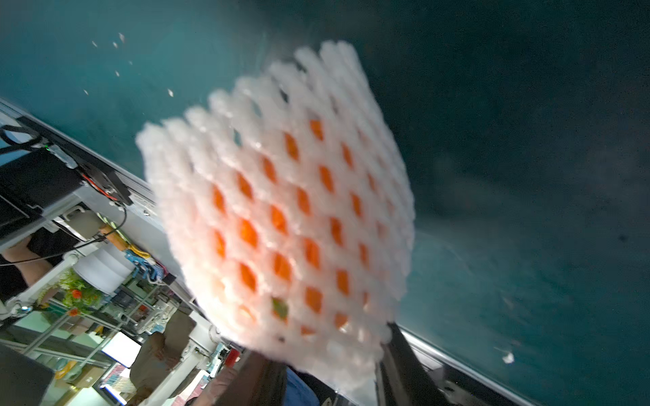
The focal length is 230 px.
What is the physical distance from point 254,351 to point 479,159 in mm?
92

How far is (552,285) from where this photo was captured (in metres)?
0.093

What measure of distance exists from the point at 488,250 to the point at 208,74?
147 millimetres

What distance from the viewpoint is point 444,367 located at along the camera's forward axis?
0.598 ft

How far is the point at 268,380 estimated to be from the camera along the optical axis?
65 mm

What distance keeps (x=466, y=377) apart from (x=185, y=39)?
27.3 centimetres

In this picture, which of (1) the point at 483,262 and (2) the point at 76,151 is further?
(2) the point at 76,151

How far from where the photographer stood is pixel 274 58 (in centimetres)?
8.8

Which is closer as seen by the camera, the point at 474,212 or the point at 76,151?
the point at 474,212

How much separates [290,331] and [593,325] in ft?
0.419

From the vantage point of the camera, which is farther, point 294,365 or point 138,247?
point 138,247

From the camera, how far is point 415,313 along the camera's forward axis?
0.510ft

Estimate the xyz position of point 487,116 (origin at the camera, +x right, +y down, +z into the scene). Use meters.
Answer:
(0.048, -0.021, 0.068)

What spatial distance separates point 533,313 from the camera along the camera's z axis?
0.350 ft

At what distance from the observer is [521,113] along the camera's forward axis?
6.4 cm

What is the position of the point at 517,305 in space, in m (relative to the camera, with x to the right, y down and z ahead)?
(0.091, 0.050, 0.108)

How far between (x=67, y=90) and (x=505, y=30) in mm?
311

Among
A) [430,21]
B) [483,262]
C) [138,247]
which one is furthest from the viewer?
[138,247]

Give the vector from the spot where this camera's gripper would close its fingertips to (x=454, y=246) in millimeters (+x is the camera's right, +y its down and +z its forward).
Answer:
(58, -27, 9)

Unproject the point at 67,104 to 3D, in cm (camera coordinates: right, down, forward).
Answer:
(-25.1, -7.9, 22.2)

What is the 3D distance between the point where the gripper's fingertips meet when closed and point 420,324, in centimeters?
10.2

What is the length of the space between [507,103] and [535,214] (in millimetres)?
40

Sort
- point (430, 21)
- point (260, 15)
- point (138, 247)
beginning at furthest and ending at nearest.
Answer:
point (138, 247), point (260, 15), point (430, 21)

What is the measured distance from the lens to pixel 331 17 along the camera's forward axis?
71 millimetres

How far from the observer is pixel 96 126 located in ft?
0.724

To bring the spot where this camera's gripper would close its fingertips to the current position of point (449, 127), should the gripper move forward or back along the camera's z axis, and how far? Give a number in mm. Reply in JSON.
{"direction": "back", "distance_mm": 21}

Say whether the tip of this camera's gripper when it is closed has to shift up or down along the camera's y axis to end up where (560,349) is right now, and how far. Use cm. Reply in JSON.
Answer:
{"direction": "down", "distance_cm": 2.3}
